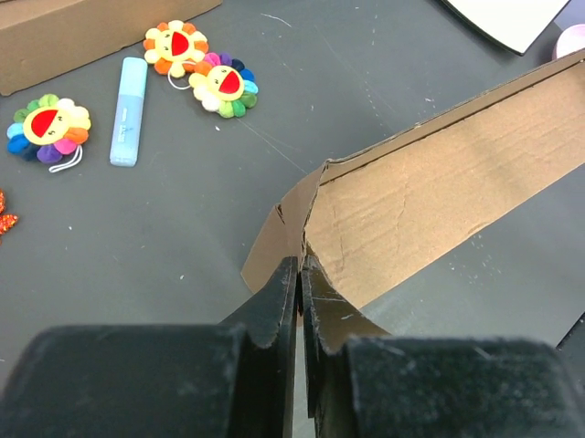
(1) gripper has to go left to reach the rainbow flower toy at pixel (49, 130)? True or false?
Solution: True
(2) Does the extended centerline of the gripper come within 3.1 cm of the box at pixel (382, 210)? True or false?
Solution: False
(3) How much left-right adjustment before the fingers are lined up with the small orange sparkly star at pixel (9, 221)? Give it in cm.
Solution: Left: 24.4 cm
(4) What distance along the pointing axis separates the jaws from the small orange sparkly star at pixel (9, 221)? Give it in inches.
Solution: Around 4.2 in
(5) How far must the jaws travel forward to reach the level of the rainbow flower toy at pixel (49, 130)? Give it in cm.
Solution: Around 18.3 cm
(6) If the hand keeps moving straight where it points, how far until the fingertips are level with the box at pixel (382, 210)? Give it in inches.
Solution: Around 1.5 in
